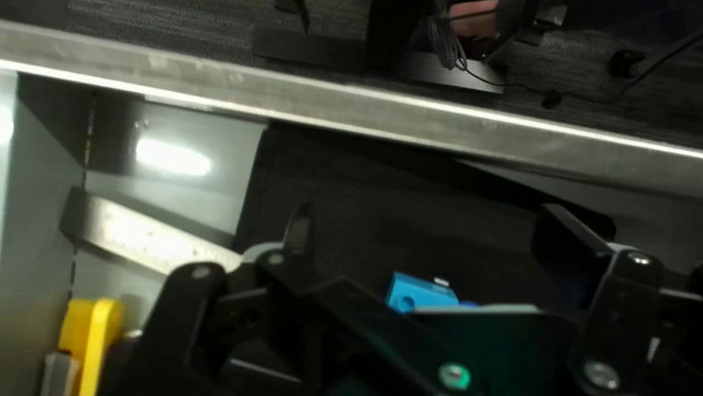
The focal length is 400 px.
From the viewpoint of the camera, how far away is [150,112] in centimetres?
24.2

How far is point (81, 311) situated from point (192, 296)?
196mm

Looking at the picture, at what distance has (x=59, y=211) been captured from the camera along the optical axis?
22.9cm

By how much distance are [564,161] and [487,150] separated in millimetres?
40

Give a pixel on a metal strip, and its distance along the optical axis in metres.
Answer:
(148,233), 0.228 metres

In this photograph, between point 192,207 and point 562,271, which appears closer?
point 562,271

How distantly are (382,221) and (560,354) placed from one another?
0.488ft

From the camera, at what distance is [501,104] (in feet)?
3.665

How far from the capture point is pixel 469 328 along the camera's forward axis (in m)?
0.089

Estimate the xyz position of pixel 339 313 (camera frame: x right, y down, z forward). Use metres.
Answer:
(-0.003, 0.024, 0.084)

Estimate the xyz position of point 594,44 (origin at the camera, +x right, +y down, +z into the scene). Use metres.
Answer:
(0.665, -0.425, 1.110)

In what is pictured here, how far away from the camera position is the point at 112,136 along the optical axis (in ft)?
0.794

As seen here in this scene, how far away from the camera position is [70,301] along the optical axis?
0.246 metres

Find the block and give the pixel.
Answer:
(419, 292)

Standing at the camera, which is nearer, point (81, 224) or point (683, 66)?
point (81, 224)

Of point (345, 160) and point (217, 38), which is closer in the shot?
point (345, 160)

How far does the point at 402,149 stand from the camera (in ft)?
0.736

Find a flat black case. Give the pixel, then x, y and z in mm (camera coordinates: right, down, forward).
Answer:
[384,187], at (18, -6, 225)

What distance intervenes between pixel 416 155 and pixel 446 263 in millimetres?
63

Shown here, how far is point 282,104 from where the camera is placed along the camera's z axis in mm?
188
